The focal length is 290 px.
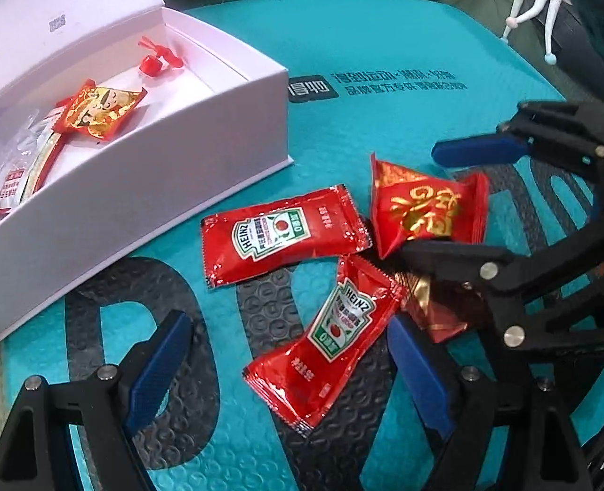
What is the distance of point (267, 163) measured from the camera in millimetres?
147

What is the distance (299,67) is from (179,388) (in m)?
0.242

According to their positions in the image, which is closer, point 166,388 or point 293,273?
point 166,388

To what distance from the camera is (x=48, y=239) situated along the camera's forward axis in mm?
87

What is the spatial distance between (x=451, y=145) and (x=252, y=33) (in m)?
0.242

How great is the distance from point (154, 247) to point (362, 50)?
0.849 ft

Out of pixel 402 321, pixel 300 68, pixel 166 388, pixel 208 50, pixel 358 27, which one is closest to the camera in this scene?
pixel 166 388

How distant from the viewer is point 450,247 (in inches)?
4.35

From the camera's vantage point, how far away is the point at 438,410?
68 millimetres

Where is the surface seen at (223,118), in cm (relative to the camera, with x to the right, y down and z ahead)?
(-3.2, -5.2, 10.8)

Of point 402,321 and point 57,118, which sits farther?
point 57,118

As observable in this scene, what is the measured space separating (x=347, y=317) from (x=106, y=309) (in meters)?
0.113

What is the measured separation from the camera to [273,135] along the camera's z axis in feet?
0.442

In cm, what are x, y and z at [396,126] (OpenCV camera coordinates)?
(6.6, -8.1, 18.1)

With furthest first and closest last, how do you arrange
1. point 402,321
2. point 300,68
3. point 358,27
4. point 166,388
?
point 358,27
point 300,68
point 402,321
point 166,388

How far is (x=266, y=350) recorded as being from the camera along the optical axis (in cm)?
11.4

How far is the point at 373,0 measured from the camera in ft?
1.123

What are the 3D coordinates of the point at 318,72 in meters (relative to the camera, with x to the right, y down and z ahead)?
(0.015, -0.142, 0.209)

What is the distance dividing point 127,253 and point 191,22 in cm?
17.6

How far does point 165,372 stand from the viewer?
8.5cm

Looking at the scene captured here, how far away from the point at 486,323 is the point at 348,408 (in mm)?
73

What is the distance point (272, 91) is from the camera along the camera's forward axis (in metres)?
0.113

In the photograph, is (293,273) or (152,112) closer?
(293,273)
